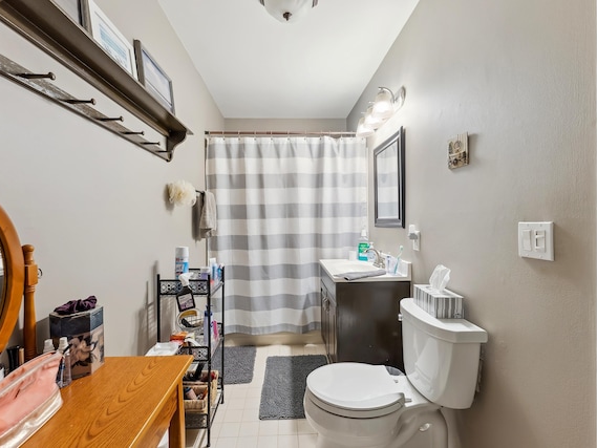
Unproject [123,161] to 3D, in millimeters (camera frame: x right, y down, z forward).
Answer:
(-759, -273, 1214)

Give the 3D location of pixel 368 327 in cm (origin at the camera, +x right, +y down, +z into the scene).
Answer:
(45, 66, 182)

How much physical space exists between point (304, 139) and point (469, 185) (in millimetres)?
1719

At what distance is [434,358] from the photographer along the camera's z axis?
3.72 feet

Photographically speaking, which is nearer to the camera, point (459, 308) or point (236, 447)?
point (459, 308)

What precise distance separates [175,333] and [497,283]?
5.30 feet

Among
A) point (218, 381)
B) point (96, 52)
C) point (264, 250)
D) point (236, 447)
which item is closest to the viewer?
point (96, 52)

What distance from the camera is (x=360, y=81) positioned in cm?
250

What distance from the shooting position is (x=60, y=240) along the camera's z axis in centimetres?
87

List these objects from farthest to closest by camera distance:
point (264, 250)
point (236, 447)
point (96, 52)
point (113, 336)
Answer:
point (264, 250) → point (236, 447) → point (113, 336) → point (96, 52)

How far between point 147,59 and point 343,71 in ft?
5.02

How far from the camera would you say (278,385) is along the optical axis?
2088 mm

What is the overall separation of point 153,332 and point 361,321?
1.21 m

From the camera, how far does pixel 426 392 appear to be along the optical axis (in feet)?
3.89

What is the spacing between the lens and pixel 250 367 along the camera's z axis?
2326 mm

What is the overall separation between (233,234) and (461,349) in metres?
2.00

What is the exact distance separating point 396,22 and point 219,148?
1636 millimetres

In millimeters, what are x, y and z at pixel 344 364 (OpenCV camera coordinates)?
(237, 727, 1474)

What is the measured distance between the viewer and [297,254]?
2647mm

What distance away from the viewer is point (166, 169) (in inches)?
65.7

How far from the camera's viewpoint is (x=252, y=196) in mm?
2612

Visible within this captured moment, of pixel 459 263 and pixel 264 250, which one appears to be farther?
pixel 264 250

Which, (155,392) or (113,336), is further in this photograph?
(113,336)
